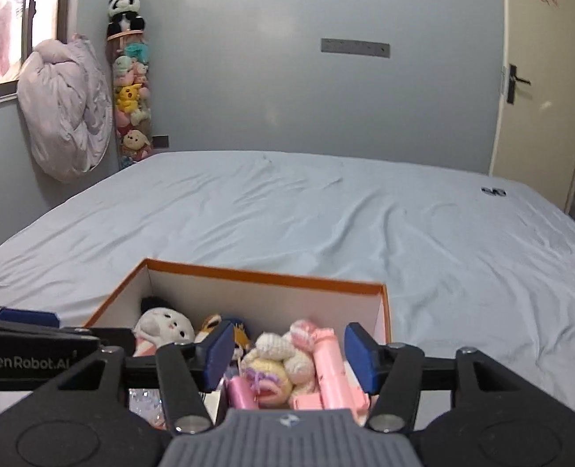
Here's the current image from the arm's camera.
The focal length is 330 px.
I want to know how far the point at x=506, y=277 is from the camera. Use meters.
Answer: It's roughly 0.55 m from the lens.
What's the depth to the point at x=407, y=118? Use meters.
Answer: Estimated at 1.88 m.
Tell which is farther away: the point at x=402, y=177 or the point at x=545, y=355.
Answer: Farther: the point at x=402, y=177
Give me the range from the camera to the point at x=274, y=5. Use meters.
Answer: Its depth is about 1.72 m.
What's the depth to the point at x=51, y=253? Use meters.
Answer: About 0.60 m.
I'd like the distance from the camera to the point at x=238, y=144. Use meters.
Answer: The point at x=238, y=144 sits about 2.15 m away.
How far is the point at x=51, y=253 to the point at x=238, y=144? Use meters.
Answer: About 1.69 m apart.
